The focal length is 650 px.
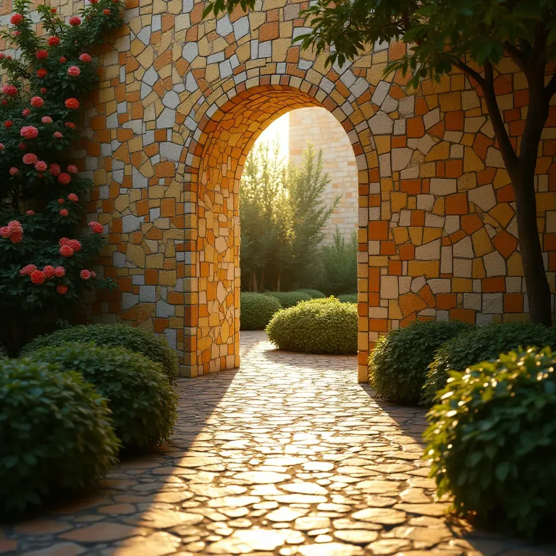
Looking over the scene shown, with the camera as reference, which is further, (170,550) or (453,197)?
(453,197)

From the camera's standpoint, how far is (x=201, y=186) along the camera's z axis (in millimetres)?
8133

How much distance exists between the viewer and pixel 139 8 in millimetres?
8344

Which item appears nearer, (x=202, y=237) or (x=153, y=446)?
(x=153, y=446)

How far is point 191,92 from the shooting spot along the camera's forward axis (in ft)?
26.1

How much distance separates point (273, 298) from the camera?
15461mm

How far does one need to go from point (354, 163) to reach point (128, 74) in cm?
1197

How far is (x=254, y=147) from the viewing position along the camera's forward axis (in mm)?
18547

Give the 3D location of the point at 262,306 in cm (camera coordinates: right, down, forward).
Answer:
(-36, 67, 1509)

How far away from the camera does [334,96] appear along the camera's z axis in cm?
716

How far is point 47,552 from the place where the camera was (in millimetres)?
2836

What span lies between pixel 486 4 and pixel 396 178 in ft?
11.3

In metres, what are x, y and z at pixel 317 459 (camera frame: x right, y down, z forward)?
(0.26, 1.21, 4.33)

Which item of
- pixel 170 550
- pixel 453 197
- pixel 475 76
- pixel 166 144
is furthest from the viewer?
pixel 166 144

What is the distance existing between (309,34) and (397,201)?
7.94ft

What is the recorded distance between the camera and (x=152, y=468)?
414 cm

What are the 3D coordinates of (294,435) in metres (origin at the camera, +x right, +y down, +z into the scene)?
(0.12, 1.21, 4.95)

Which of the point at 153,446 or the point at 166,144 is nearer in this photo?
the point at 153,446

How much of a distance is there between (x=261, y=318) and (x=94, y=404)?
449 inches

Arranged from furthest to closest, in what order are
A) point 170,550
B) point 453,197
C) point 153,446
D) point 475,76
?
point 453,197
point 475,76
point 153,446
point 170,550

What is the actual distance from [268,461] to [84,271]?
4.59 m

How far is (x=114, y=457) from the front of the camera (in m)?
3.74

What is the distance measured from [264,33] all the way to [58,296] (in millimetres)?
3998
